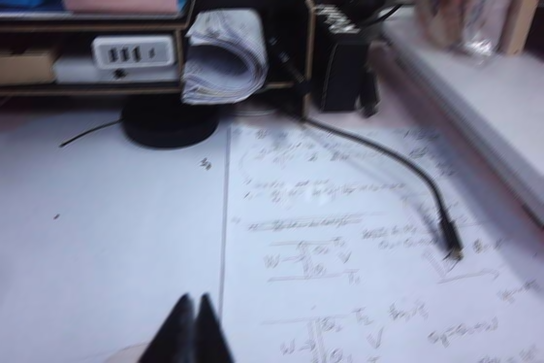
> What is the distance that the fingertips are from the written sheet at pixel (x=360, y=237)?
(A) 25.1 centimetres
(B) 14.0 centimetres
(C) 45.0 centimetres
A
